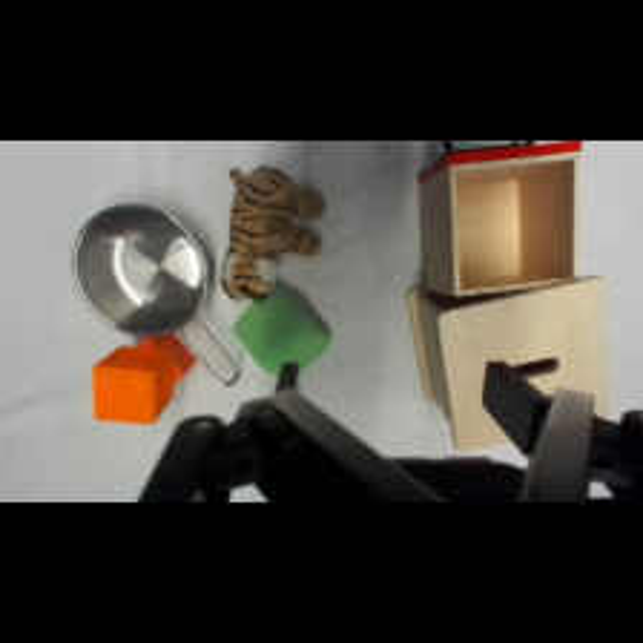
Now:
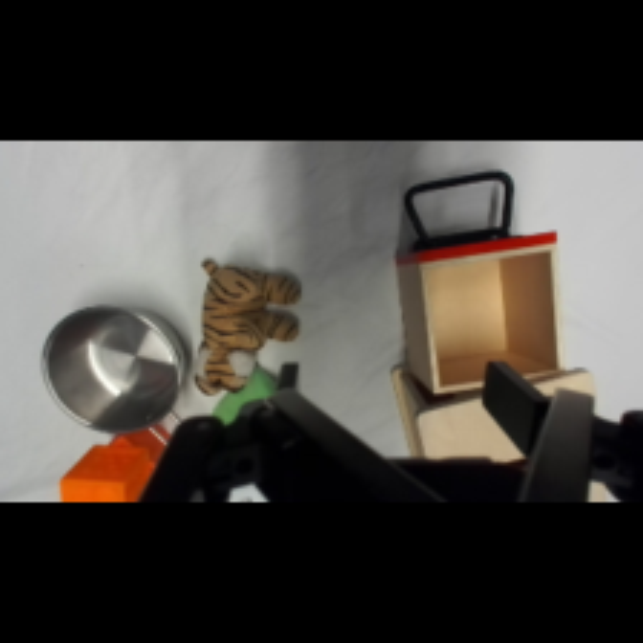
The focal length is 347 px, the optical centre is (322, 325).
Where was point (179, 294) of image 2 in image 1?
[205, 204]
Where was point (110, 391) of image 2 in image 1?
[133, 301]
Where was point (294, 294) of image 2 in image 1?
[319, 207]
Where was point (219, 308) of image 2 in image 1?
[249, 210]
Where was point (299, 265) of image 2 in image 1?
[325, 181]
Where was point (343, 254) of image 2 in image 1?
[367, 171]
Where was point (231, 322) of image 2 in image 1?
[260, 224]
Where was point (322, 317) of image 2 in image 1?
[344, 235]
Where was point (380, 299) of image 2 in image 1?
[401, 220]
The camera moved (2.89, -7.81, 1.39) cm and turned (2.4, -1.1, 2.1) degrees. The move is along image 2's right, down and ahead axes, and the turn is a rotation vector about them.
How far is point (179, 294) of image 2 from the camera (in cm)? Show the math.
Match in image 1: (205, 204)
Lens distortion: small
Corrected for the turn = (205, 204) rotated by (-2.4, 1.1, -2.1) degrees = (210, 225)
Disparity in y = 225 - 294 = -69 px
Pixels from centre = 225 - 325 = -100 px
Depth = (focal length * move down - pixels from centre * move ahead) / disparity = (347 * (-7.81) - (-100) * 1.39) / (-69) = (-2710.07 - (-139)) / (-69) = -2571.07 / (-69) = 37.3 cm
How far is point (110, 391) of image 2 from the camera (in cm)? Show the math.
Match in image 1: (133, 301)
Lens distortion: small
Corrected for the turn = (133, 301) rotated by (-2.4, 1.1, -2.1) degrees = (141, 322)
Disparity in y = 322 - 391 = -69 px
Pixels from centre = 322 - 325 = -3 px
Depth = (focal length * move down - pixels from centre * move ahead) / disparity = (347 * (-7.81) - (-3) * 1.39) / (-69) = (-2710.07 - (-4.17)) / (-69) = -2705.9 / (-69) = 39.2 cm
